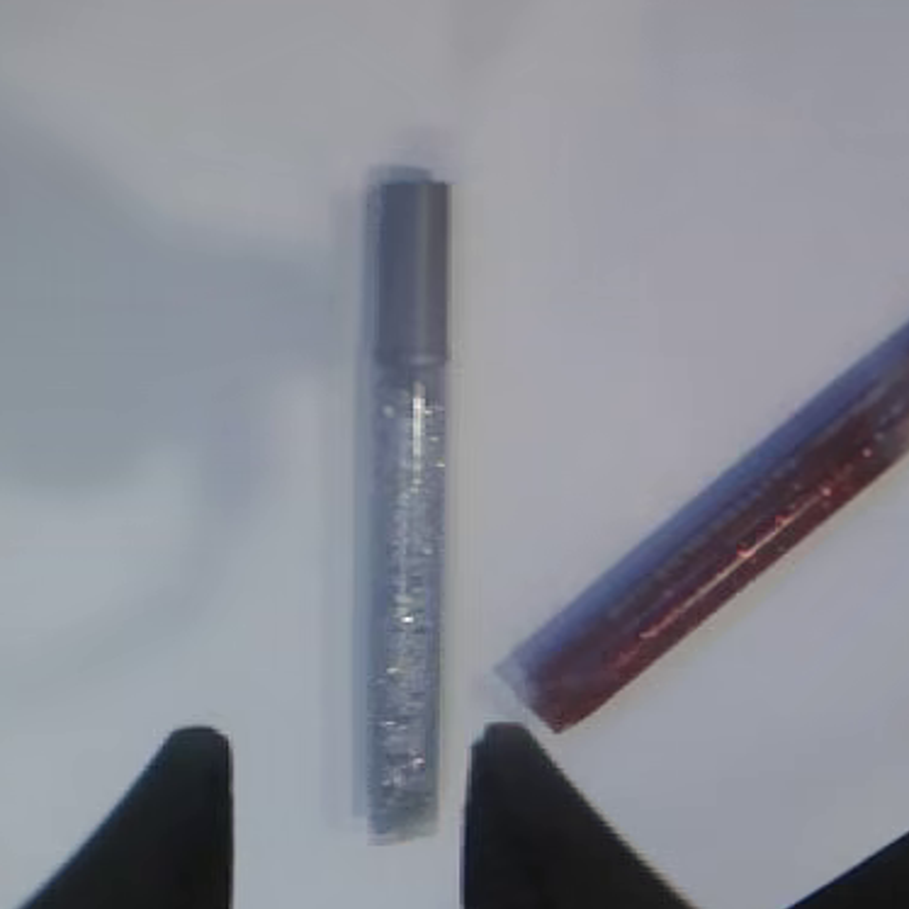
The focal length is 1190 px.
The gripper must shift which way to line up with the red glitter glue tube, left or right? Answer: right
